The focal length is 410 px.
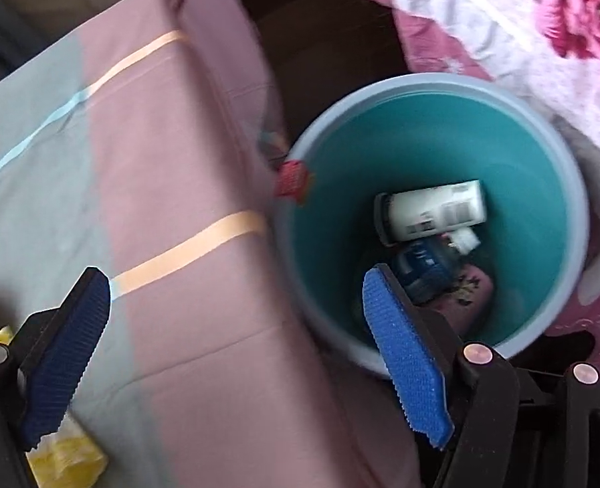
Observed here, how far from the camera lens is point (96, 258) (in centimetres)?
26.9

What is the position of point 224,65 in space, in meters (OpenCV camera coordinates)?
(-0.087, -0.211, 0.450)

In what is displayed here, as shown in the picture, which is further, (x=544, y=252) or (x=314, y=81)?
(x=314, y=81)

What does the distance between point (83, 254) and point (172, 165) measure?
3.72 inches

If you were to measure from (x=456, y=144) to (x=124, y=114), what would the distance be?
12.01 inches

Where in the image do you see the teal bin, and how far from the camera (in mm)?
(532, 164), 302 mm

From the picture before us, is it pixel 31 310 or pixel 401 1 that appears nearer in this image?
pixel 31 310

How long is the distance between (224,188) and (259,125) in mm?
254

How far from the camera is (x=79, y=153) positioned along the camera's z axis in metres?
0.310

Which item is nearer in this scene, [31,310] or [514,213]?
[31,310]

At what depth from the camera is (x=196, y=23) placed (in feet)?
1.354

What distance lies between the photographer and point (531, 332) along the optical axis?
229 mm

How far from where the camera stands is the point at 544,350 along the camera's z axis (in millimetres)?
477

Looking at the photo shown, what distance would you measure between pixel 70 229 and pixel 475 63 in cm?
50.1

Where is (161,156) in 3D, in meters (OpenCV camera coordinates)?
(-0.101, -0.062, 0.283)

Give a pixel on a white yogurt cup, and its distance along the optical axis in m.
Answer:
(435,212), 0.397 m

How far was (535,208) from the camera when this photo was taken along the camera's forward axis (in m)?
0.324

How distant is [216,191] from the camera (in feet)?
0.863

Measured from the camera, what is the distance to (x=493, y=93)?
0.951 ft
